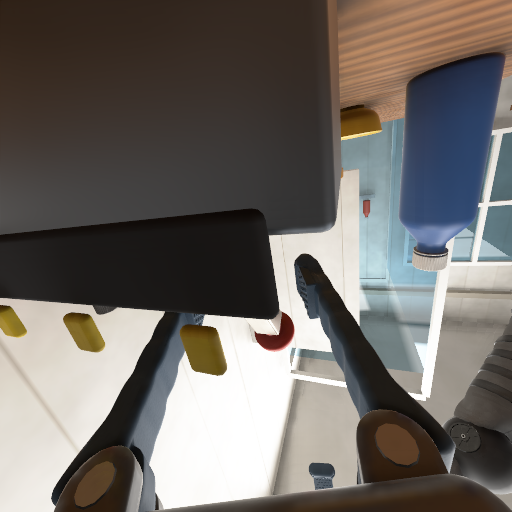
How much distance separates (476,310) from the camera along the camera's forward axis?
2.135 m

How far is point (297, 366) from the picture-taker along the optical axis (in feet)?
6.510

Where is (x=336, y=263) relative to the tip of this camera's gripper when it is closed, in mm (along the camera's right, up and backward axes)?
(277, -5, -610)

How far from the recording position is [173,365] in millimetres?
113

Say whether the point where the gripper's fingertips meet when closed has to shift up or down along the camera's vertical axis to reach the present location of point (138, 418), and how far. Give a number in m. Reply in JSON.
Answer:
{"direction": "down", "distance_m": 0.035}

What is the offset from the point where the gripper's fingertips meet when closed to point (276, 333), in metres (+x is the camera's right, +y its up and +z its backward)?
(0.020, -0.040, -0.006)

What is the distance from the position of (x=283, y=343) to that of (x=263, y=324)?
37mm

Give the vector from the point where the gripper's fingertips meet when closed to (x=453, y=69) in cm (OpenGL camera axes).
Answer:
(15.7, 16.5, -0.4)

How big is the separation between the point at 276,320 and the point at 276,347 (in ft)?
0.099

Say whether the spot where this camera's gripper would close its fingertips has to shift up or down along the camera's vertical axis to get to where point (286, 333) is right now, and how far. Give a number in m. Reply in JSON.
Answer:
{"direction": "down", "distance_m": 0.045}

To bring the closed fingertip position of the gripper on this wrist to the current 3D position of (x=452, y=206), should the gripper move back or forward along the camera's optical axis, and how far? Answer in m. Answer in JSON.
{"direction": "forward", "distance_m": 0.038}

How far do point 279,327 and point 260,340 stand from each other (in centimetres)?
2.6

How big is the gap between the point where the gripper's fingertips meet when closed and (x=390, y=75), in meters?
0.205

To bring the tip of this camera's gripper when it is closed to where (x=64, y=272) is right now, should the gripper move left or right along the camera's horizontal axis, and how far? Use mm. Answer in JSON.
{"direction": "left", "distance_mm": 41}

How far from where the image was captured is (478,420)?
14.80 inches

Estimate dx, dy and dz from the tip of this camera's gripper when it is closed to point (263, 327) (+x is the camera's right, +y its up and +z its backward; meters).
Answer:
(0.010, -0.033, 0.001)

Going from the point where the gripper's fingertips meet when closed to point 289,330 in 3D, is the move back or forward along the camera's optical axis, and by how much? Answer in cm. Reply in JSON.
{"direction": "forward", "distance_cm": 2.2}

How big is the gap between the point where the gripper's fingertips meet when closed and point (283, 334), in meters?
0.057

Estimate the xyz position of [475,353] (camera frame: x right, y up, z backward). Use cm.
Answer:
(178.2, -79.2, -188.2)

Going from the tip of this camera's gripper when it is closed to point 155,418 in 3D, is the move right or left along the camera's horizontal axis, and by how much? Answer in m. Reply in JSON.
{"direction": "left", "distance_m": 0.035}
